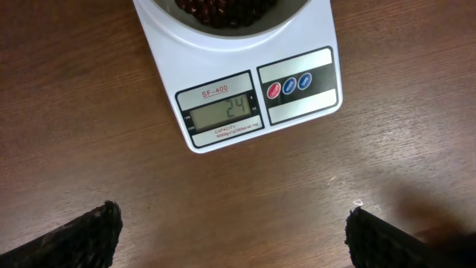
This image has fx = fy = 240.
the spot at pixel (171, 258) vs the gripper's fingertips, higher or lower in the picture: Lower.
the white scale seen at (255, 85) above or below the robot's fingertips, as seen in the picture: Above.
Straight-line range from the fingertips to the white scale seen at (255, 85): 141 mm.
